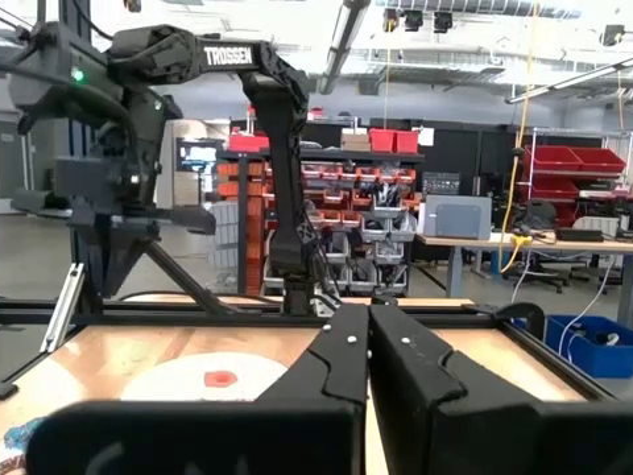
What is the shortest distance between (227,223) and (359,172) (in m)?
0.946

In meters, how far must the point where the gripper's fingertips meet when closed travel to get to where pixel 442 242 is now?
2.221

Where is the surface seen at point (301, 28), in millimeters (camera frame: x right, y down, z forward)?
(-151, -2107, 4288)

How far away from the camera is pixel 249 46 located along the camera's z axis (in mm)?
556

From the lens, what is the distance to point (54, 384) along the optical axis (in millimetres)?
528

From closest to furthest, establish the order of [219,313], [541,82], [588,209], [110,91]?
1. [110,91]
2. [219,313]
3. [588,209]
4. [541,82]

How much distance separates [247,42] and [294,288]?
40.0 cm

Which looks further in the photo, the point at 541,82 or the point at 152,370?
the point at 541,82

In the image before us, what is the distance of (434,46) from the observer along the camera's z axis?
435.4cm

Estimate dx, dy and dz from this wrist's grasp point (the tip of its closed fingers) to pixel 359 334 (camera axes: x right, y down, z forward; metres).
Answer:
(-0.004, 0.000, -0.027)

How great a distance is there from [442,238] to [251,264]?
1.183m

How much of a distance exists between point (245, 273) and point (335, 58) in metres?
2.835

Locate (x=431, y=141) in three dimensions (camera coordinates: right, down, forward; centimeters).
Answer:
(124.8, -103.2, 457.9)

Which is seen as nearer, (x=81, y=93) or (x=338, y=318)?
(x=338, y=318)

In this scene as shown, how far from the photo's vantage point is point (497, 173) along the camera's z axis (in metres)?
4.455

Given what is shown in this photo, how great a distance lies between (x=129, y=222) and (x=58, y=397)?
257 mm

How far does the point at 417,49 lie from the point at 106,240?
4.615 m

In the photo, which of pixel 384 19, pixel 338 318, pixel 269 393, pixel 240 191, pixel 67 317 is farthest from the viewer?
pixel 384 19

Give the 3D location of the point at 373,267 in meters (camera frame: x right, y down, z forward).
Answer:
(0.315, 0.163, 2.329)

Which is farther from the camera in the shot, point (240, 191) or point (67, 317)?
point (240, 191)

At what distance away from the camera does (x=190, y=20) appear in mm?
4104

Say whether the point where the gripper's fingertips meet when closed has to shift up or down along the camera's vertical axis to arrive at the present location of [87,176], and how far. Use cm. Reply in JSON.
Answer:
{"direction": "up", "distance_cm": 7.3}

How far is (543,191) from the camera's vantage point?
337.8 centimetres

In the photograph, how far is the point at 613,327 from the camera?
8.349 ft

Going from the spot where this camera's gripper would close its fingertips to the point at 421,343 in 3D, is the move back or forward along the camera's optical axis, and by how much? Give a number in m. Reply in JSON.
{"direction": "back", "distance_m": 0.032}

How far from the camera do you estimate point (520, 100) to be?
4.876 meters

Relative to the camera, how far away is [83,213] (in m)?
0.395
